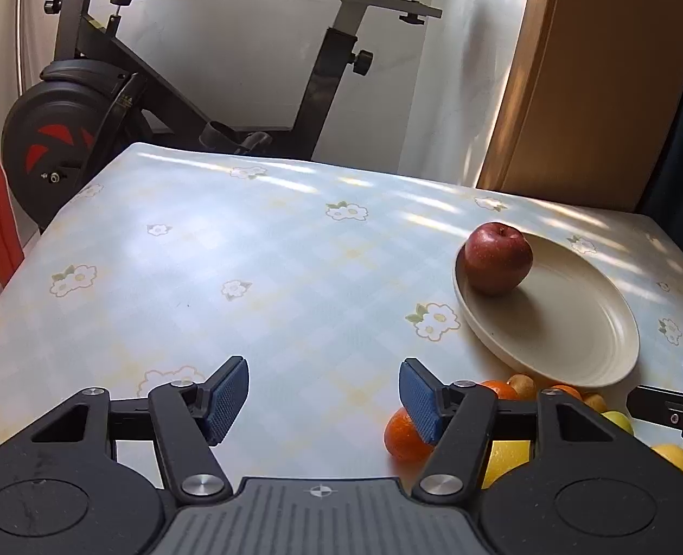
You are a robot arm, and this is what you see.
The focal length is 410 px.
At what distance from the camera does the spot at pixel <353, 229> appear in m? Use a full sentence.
In camera coordinates, the spot at pixel <353, 229> has a depth of 0.412 meters.
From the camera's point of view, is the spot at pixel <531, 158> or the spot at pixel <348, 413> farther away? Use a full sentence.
In this photo, of the spot at pixel <348, 413> and the spot at pixel <531, 158>, the more distant one is the spot at pixel <531, 158>.
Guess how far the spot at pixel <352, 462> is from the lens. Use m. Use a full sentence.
The spot at pixel <352, 462> is at a depth of 0.226 meters.
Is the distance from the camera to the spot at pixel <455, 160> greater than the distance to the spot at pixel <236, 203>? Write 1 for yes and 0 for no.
1
